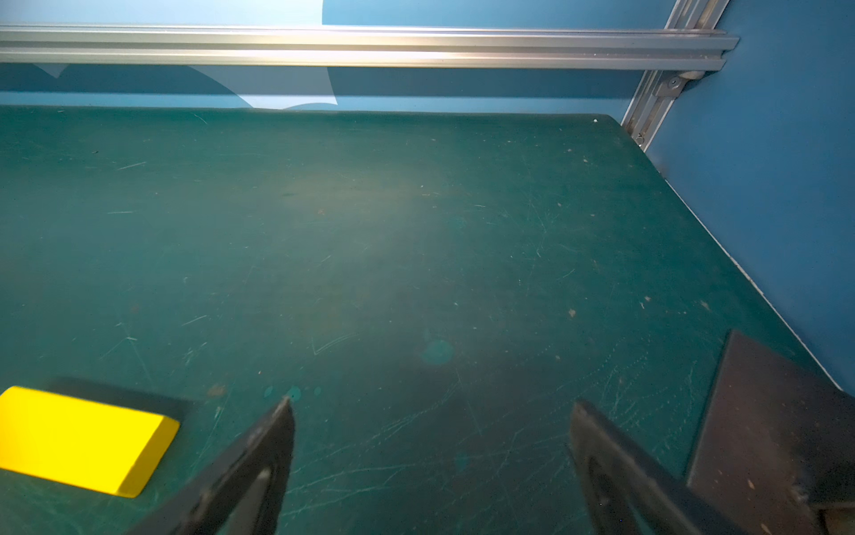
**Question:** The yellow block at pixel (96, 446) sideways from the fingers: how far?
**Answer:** Left by 16.3 cm.

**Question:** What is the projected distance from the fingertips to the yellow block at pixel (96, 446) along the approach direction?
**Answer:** 2.9 cm.

